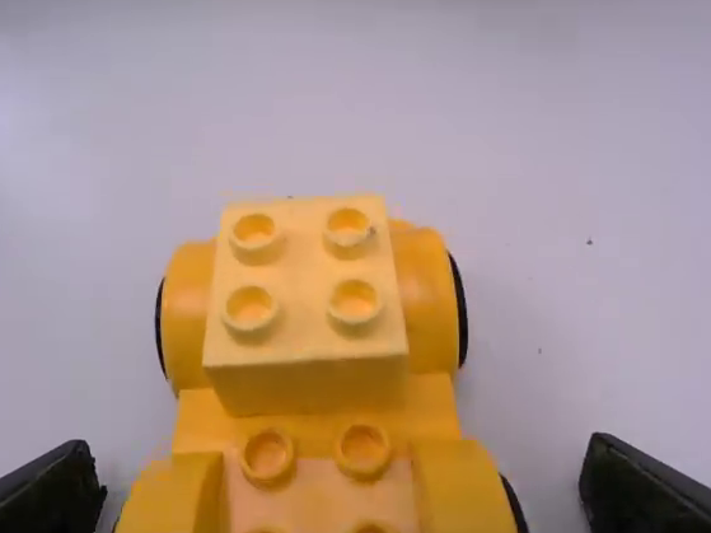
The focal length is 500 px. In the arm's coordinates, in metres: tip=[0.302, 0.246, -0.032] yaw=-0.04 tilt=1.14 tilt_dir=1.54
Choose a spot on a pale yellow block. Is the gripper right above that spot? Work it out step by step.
Pale yellow block: at (172, 532)
Spot straight below the gripper: (339, 466)
Offset right in the picture ≈ -0.023 m
Offset up in the picture ≈ -0.017 m
Picture right, in the arm's axes = (cos(yaw), sin(yaw)) = (cos(-0.04), sin(-0.04)) = (0.999, -0.040)
Picture up, in the arm's axes = (-sin(yaw), cos(yaw)) = (0.040, 0.999)
Move = offset right * picture right + offset up * picture up = -0.023 * (0.999, -0.040) + (-0.017) * (0.040, 0.999) = (-0.024, -0.016) m
New position = tip + move = (0.302, 0.246) + (-0.024, -0.016) = (0.278, 0.230) m
Distance to move = sqrt((-0.024)^2 + (-0.016)^2) = 0.029 m
Lined up (within 0.02 m)? 0.029 >= 0.02, so no
